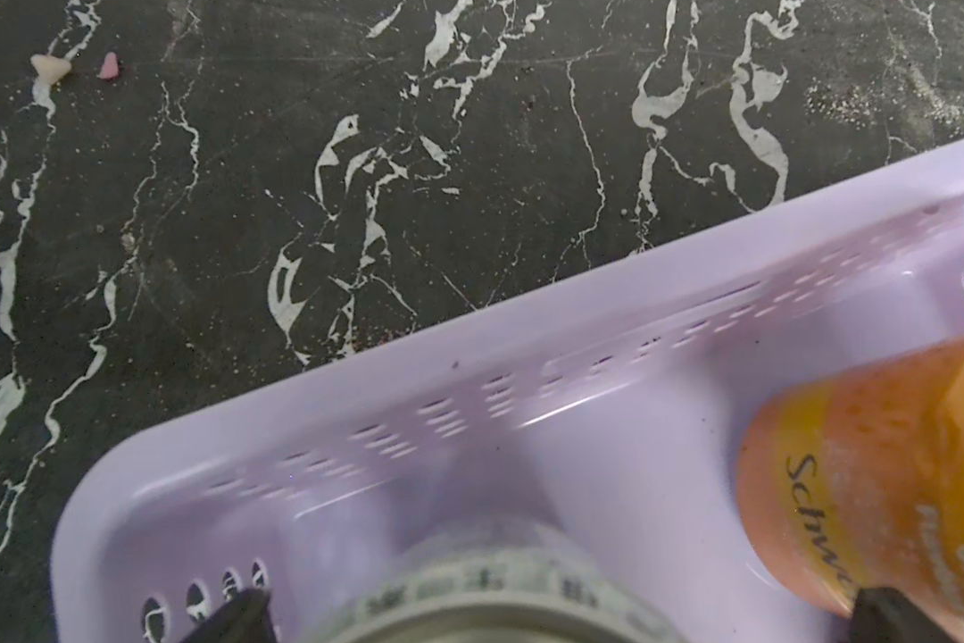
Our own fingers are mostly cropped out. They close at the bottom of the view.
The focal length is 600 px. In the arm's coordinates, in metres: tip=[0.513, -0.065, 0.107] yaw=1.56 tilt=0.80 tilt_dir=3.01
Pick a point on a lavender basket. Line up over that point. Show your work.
Lavender basket: at (569, 407)
Going straight down, the gripper lands at: (572, 619)
Gap right in the image ≈ 0.011 m
Gap up in the image ≈ 0.043 m
Image right, in the arm's axes = (cos(yaw), sin(yaw)) = (cos(1.56), sin(1.56)) = (0.011, 1.000)
Image up, in the arm's axes = (-sin(yaw), cos(yaw)) = (-1.000, 0.011)
Move = gap right × image right + gap up × image up = 0.011 × (0.011, 1.000) + 0.043 × (-1.000, 0.011) = (-0.043, 0.011) m
Goal = tip + move = (0.513, -0.065) + (-0.043, 0.011) = (0.470, -0.054) m
Distance to move = √((-0.043)² + 0.011²) = 0.044 m
Lined up before moving (within 0.02 m)? 0.044 ≥ 0.02, so no
